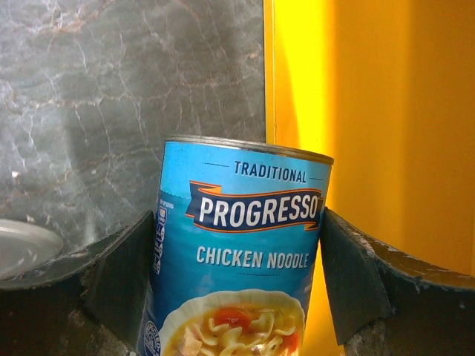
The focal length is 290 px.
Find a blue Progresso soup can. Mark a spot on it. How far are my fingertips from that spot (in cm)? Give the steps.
Where the fingertips would meet: pixel (237, 214), depth ≈ 14.9 cm
Blue Progresso soup can: pixel (240, 209), depth ≈ 9.9 cm
Forward = object depth - fingertip depth = 9.9 - 14.9 = -5.0 cm
Right of the fingertips ≈ 0.2 cm
Down from the fingertips ≈ -0.8 cm
Straight-line distance = sqrt(forward^2 + right^2 + down^2) = sqrt((-5.0)^2 + 0.2^2 + (-0.8)^2) = 5.1 cm
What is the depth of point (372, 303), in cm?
8.1
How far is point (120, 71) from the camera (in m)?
0.161
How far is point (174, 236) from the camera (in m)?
0.104
